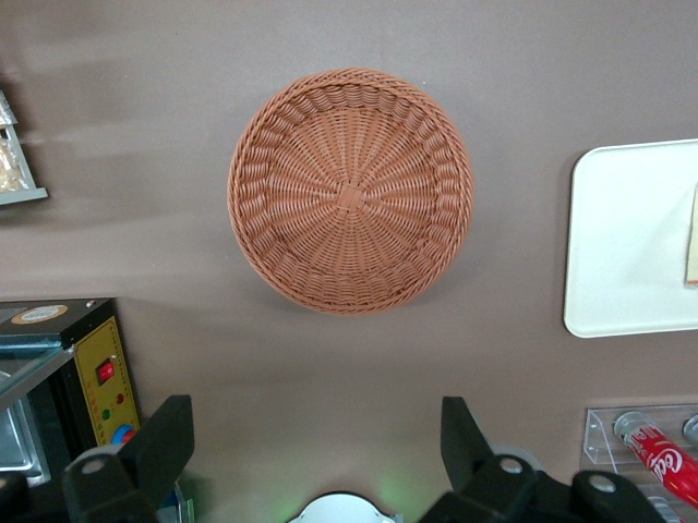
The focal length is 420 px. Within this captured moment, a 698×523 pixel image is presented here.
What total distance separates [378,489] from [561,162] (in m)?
0.575

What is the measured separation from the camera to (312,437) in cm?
67.1

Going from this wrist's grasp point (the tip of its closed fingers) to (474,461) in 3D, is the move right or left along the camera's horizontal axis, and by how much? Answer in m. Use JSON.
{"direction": "right", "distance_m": 0.045}

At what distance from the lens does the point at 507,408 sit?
0.651 m

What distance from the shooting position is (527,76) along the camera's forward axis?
513mm

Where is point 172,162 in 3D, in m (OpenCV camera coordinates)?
(-0.233, -0.136, 0.548)

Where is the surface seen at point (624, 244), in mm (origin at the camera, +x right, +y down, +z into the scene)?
(370, -31, 571)

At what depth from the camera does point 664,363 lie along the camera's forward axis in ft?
2.050

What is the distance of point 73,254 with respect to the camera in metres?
0.586

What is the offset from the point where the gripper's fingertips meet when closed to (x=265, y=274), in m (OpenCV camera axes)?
(-0.097, -0.044, 0.370)

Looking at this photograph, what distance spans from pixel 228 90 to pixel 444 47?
268 millimetres

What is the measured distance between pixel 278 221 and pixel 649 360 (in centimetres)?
57.7

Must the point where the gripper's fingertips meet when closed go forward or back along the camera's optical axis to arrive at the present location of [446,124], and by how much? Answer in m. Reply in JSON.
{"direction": "forward", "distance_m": 0.309}

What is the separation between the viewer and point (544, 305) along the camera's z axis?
60.1 centimetres

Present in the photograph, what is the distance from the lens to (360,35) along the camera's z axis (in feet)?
1.648

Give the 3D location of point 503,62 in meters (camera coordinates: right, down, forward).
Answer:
(0.183, -0.248, 0.509)

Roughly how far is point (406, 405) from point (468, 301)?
0.630ft

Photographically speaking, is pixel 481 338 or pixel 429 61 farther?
pixel 481 338

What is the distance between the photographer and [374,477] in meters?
0.693

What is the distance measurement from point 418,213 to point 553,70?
0.772ft

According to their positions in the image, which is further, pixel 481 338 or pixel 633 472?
pixel 633 472

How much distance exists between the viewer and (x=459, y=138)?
1.567 ft

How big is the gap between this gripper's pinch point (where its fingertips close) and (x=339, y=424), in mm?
536

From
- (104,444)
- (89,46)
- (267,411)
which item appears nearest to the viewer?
(89,46)

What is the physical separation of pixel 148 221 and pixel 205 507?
49.3 centimetres

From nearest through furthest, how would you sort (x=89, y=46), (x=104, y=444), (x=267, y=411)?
(x=89, y=46), (x=104, y=444), (x=267, y=411)

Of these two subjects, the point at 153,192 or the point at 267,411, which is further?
the point at 267,411
